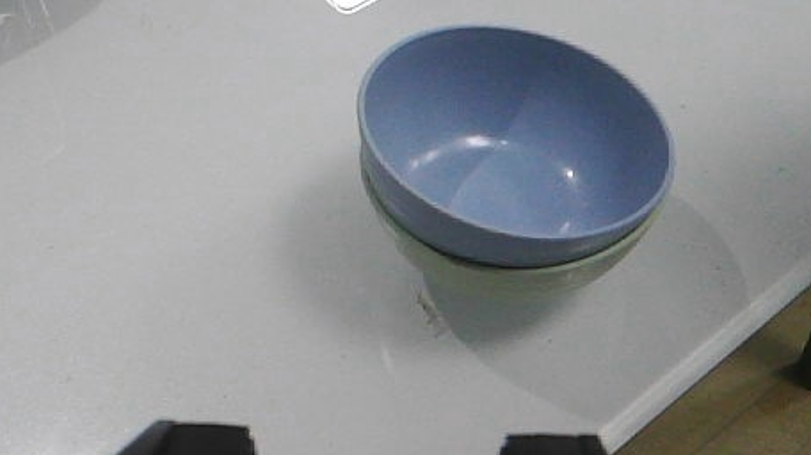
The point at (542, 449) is 23.2 centimetres above the table.
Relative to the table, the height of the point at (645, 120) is 6.0 centimetres.
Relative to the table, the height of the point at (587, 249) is 5.4 centimetres.
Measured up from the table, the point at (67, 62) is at 0.0 centimetres.
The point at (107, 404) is 0.0 centimetres above the table.
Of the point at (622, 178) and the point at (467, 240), the point at (622, 178) is lower.
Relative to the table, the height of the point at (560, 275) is 4.2 centimetres.
